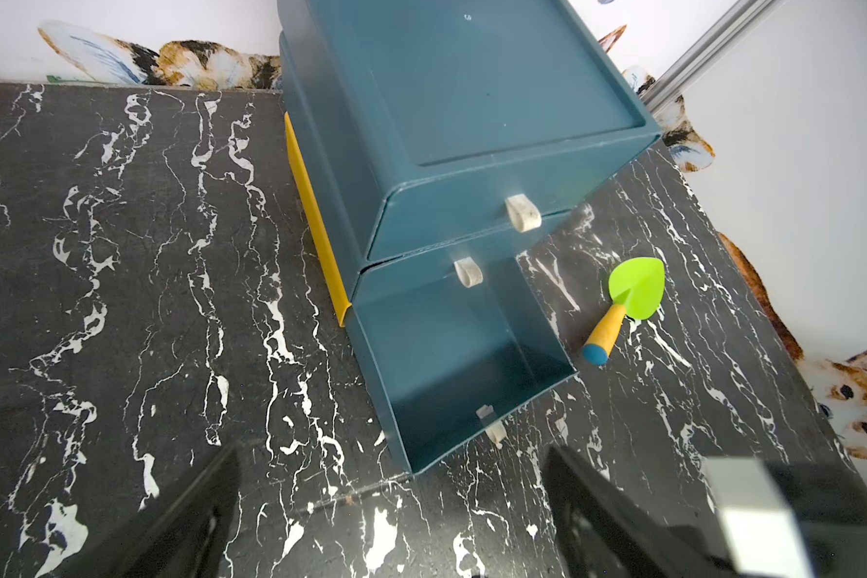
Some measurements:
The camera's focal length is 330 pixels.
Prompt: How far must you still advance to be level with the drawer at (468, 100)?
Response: 13.1 cm along the approach axis.

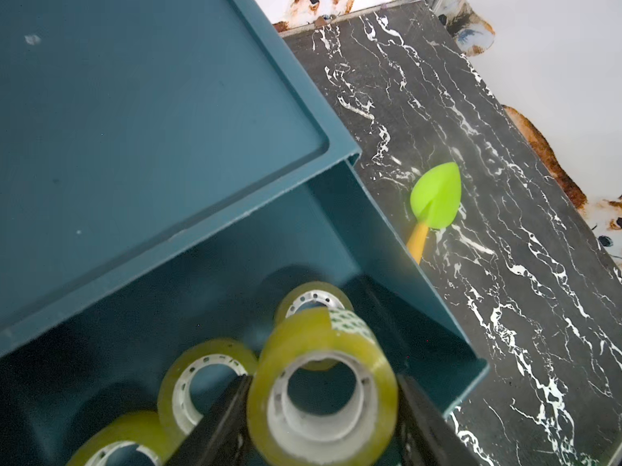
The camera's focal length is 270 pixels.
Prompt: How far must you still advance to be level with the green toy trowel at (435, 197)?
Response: 30.9 cm along the approach axis.

